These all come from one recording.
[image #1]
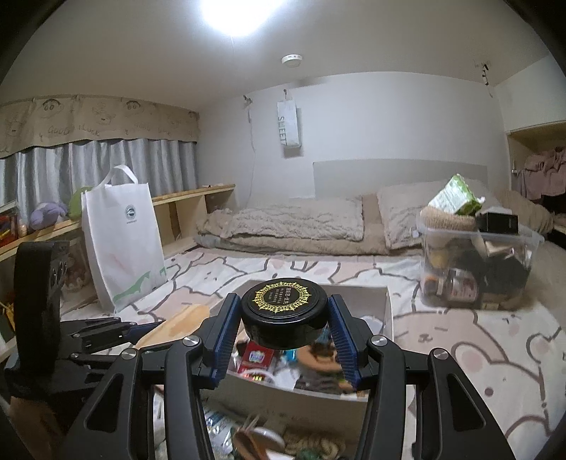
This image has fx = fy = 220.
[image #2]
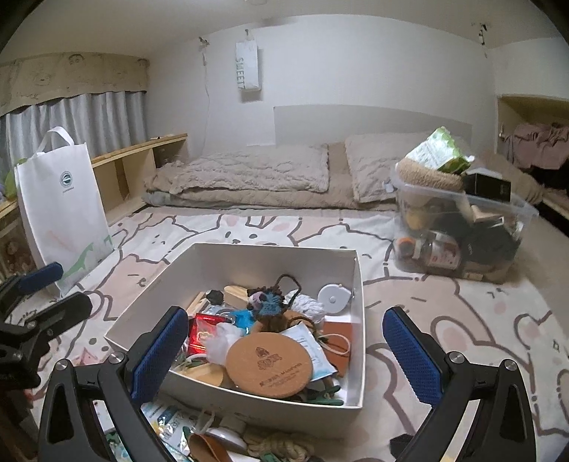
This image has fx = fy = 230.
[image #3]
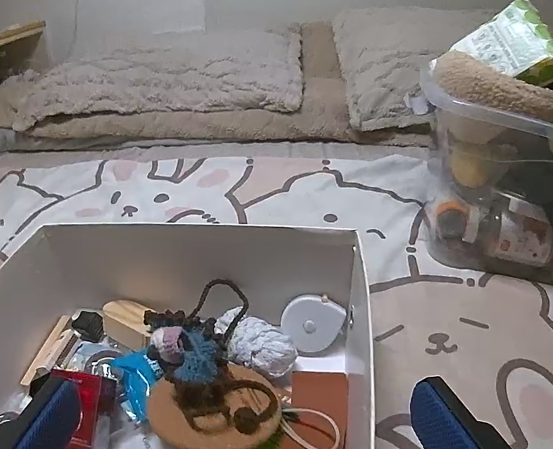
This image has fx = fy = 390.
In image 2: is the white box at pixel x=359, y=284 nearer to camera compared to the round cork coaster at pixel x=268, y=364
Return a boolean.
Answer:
false
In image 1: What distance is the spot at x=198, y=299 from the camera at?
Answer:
roughly 61.1 centimetres
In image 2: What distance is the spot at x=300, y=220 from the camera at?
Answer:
roughly 72.0 centimetres
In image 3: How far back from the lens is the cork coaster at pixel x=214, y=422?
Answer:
roughly 23.2 centimetres
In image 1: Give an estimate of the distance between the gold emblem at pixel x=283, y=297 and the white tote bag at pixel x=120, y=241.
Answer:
roughly 62.5 centimetres
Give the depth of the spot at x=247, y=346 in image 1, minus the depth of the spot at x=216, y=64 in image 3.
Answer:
-45.9 centimetres
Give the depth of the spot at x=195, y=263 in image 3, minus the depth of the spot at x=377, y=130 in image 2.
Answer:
-71.2 centimetres
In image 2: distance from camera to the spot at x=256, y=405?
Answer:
roughly 15.6 centimetres
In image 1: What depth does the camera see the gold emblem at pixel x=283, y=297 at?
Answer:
roughly 11.6 centimetres
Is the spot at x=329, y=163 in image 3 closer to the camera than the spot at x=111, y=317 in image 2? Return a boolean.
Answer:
false
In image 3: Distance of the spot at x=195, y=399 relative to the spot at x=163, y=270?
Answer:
roughly 13.9 centimetres
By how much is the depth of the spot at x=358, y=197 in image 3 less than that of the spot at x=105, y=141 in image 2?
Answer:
35.5 centimetres
